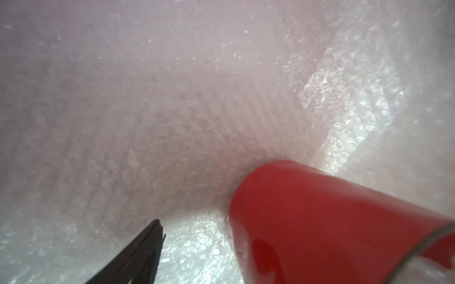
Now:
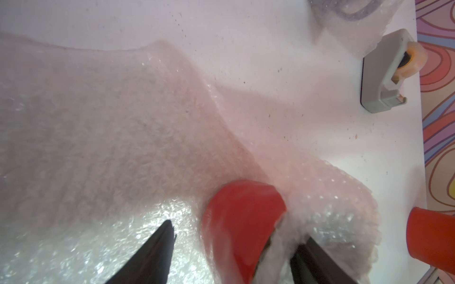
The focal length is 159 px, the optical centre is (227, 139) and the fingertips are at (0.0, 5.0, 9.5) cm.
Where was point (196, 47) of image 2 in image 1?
out of view
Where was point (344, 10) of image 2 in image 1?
out of view
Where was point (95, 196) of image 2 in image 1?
[105, 155]
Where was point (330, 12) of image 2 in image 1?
out of view
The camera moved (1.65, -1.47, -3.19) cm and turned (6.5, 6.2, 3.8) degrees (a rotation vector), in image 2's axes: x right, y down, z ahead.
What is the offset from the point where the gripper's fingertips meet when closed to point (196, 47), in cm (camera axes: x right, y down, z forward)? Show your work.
In image 1: out of view, so can't triangulate
Depth ≈ 14.4 cm
Right of the camera ≈ -2.8 cm
Down from the camera ≈ -7.8 cm
Offset = (right, down, depth) − fingertips = (-2.8, -7.8, 14.4) − (0.0, 5.0, 9.5) = (-2.8, -12.8, 4.9) cm
Between the fingers? no
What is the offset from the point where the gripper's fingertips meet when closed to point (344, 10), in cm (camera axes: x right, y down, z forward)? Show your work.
In image 1: out of view, so can't triangulate
Depth ≈ 19.2 cm
Right of the camera ≈ 14.2 cm
Down from the camera ≈ -14.7 cm
Offset = (right, down, depth) − fingertips = (14.2, -14.7, 19.2) − (0.0, 5.0, 9.5) = (14.2, -19.7, 9.7) cm
Between the fingers? no
